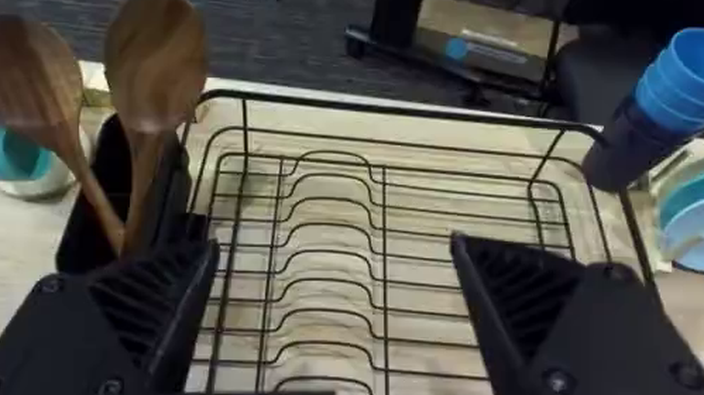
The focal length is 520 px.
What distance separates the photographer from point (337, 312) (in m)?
0.484

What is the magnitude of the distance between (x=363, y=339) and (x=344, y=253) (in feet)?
0.287

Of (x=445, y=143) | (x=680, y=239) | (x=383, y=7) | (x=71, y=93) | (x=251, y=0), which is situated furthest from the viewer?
(x=251, y=0)

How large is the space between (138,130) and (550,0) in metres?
2.377

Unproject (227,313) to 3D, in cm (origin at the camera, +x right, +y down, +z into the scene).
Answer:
(-11.4, 10.7, 46.9)

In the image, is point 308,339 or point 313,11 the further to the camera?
point 313,11

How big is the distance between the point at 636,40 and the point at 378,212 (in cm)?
124.6

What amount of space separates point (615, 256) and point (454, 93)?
4.907 feet

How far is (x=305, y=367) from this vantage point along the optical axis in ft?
1.488

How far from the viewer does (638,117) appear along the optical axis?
1.676ft

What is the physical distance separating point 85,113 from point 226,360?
0.324 m

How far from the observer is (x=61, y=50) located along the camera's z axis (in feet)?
1.103

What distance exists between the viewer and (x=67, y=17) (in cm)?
194.1

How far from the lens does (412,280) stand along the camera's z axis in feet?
1.677

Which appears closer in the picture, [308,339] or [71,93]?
[71,93]

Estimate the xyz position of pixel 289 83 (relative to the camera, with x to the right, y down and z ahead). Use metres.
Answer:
(-0.231, -0.421, 1.903)

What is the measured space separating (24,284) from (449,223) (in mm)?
416

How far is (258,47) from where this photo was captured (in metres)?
1.984

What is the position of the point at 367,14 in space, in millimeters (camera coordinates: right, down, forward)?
(63, -767, 2173)

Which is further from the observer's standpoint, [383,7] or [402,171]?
[383,7]

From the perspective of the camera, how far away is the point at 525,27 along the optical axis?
6.315ft

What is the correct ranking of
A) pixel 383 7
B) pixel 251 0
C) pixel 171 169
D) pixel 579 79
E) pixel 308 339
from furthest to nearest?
pixel 251 0
pixel 383 7
pixel 579 79
pixel 308 339
pixel 171 169

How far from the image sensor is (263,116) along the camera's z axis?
598 mm
